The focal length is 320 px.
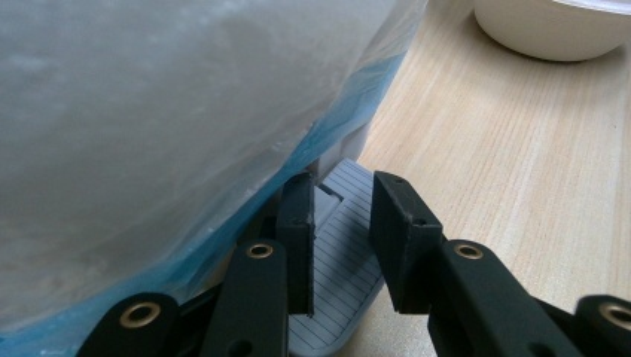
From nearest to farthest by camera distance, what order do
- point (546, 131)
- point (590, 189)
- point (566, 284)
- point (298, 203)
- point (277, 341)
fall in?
point (277, 341), point (298, 203), point (566, 284), point (590, 189), point (546, 131)

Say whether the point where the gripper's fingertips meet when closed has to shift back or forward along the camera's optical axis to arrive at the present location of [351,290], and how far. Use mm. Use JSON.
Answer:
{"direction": "back", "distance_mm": 30}

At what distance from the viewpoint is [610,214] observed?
5.12 inches

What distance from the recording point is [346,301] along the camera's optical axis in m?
0.081

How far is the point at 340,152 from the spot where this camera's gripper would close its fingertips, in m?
0.017

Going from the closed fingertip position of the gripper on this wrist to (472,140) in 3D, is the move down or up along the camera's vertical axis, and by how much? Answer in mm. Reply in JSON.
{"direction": "up", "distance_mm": 26}

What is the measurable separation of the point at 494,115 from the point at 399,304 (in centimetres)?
13.3

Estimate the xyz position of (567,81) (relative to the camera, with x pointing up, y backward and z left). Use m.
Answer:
(0.056, -0.182, -0.143)

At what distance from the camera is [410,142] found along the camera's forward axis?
6.04 inches

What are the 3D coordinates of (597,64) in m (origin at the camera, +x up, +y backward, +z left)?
(0.068, -0.191, -0.168)

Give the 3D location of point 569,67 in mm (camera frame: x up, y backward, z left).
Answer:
(66, -189, -150)

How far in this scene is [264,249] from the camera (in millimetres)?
68

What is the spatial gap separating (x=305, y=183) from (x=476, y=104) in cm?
12.4

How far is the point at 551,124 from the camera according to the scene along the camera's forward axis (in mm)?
161

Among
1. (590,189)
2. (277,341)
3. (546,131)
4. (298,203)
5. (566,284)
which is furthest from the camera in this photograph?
(546,131)

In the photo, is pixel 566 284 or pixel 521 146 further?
pixel 521 146

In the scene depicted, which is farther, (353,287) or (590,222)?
(590,222)

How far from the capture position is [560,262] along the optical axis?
118mm

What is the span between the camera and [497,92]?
0.175 m

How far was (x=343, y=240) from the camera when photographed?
97mm

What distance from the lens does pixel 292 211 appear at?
0.079m

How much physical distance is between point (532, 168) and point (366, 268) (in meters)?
0.103

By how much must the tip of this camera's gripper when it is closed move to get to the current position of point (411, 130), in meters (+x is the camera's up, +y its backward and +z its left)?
(0.031, -0.045, -0.037)

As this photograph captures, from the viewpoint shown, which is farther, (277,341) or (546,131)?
(546,131)

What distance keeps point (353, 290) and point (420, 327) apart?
0.123 feet

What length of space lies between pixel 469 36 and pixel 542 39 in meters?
0.044
